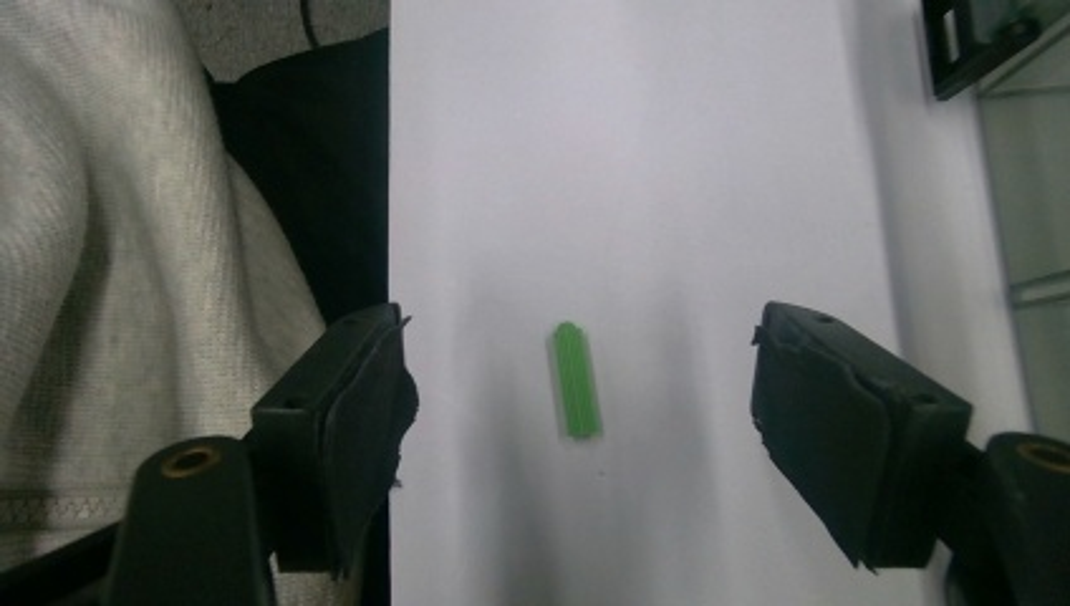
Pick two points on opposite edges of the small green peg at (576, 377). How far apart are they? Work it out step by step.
Actual size ≈ 2.6 cm
Endpoints: (567, 323), (586, 438)
Apparent size = √((586 - 567)² + (438 - 323)²) = 117 px
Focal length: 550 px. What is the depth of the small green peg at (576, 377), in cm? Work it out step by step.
Distance = focal length · actual size / apparent size = 550 · 2.6 / 117 = 12.2 cm
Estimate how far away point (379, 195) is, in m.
0.225
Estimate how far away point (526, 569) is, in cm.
12.4
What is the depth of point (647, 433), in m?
0.125
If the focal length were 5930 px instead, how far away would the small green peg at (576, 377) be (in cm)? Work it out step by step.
Distance = focal length · actual size / apparent size = 5930 · 2.6 / 117 = 131.8 cm
